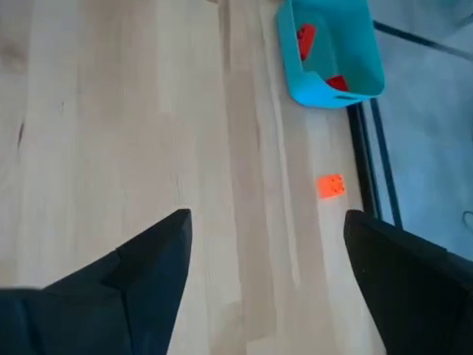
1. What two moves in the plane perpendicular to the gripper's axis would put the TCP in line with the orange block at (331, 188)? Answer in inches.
5.4 inches to the right, 5.2 inches down
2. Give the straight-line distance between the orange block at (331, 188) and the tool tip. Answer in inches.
Approx. 15.7 inches
